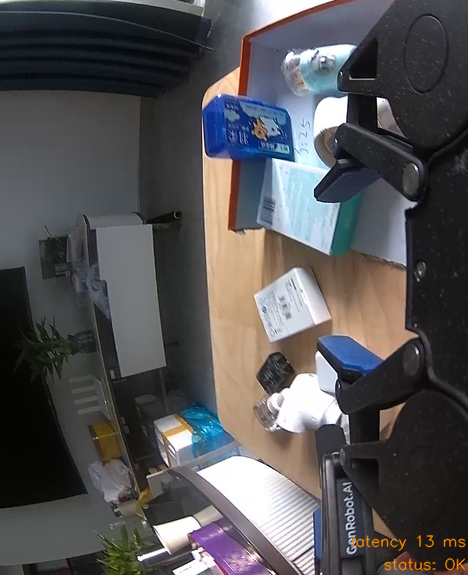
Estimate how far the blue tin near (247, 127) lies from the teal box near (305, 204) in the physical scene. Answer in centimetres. Approx. 9 cm
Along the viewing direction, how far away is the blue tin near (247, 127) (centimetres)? Approx. 25 cm
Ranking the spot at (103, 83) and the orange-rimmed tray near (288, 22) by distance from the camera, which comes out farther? The spot at (103, 83)
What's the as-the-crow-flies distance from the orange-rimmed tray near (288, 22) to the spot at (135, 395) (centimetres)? Approx. 166 cm
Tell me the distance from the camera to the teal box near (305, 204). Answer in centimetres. Approx. 25 cm
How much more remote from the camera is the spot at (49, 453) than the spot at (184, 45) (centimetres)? Approx. 34 cm
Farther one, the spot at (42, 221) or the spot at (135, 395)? The spot at (135, 395)
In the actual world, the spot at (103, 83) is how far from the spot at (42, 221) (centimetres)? Approx. 70 cm
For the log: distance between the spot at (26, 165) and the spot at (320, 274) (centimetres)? Approx. 146 cm
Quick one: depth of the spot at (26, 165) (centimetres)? Approx. 114 cm
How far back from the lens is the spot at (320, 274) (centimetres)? Approx. 29 cm
